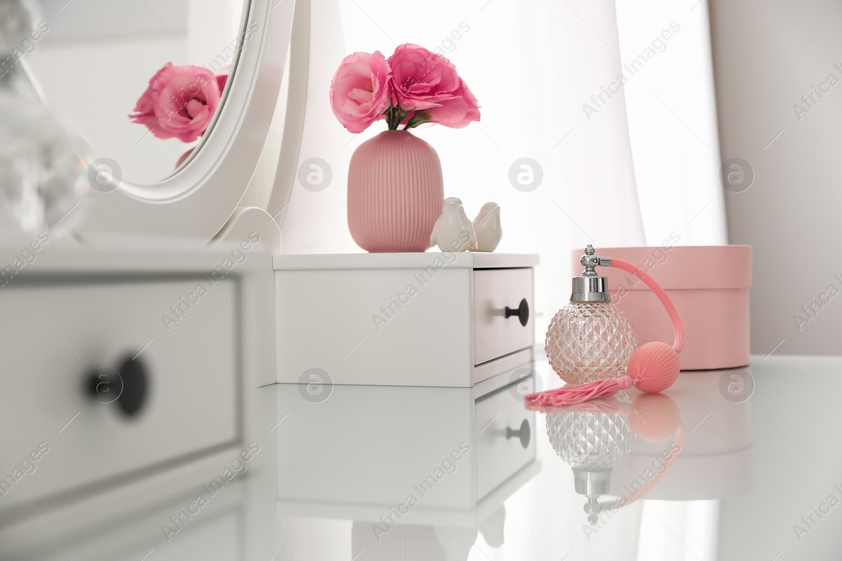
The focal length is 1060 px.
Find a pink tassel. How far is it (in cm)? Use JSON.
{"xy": [579, 392], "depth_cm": 87.7}
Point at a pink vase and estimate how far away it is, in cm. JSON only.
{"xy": [394, 193], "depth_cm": 104.4}
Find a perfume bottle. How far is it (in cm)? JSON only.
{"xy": [590, 330], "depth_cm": 92.3}
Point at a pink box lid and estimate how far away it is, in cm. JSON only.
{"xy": [679, 266], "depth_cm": 103.2}
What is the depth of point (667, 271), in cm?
103.2
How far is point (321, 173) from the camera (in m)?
1.268
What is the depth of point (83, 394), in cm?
71.1
